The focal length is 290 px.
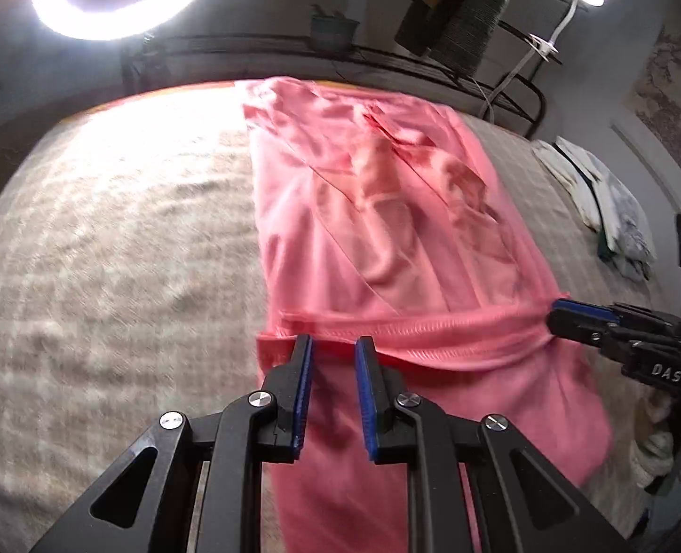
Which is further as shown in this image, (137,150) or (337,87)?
(337,87)

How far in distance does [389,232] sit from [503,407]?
13.1 cm

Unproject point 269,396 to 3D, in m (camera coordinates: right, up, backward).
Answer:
(-0.020, -0.034, -0.076)

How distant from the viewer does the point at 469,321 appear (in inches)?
6.01

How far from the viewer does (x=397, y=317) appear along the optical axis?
15.0 centimetres

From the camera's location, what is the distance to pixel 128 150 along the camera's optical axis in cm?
19.7

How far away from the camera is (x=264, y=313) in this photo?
0.15m

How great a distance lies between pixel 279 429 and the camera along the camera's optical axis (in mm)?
70

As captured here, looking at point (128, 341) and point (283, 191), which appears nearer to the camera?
point (128, 341)

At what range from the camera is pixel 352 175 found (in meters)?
0.21

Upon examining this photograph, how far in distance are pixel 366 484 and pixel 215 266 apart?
5.61 inches

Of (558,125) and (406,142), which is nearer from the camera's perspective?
(406,142)

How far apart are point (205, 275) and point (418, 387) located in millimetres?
132

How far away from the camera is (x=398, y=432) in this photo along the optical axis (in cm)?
7.0

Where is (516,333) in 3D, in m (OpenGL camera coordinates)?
(0.115, -0.038, -0.162)

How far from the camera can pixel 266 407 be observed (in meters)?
0.07

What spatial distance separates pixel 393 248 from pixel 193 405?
0.14 metres

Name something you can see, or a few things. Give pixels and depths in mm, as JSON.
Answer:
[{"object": "beige checked blanket", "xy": [111, 256], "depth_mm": 145}, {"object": "stitched hem", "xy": [426, 331], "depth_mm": 146}, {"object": "pink shirt", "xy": [379, 218], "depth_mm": 182}, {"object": "dark metal rail", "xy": [379, 54], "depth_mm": 814}]
